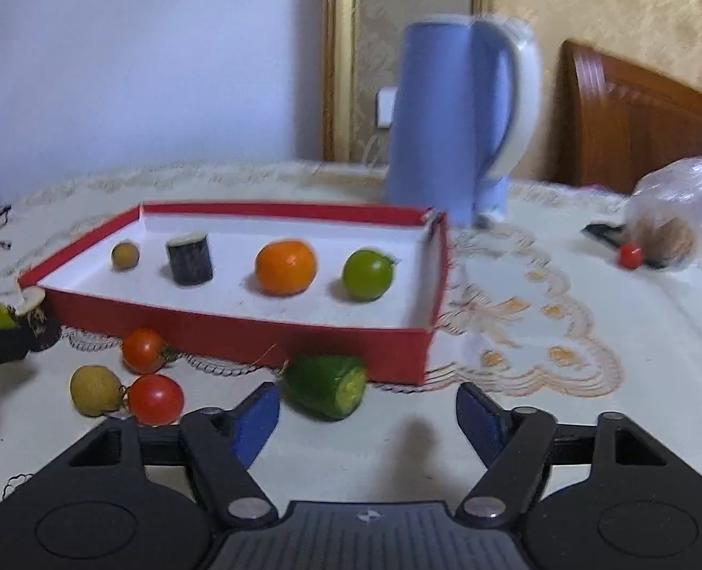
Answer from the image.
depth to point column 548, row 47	0.842 meters
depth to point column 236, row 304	0.272 meters
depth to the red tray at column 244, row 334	0.202 meters
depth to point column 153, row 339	0.202 meters
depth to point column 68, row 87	0.861 meters
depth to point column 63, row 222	0.464 meters
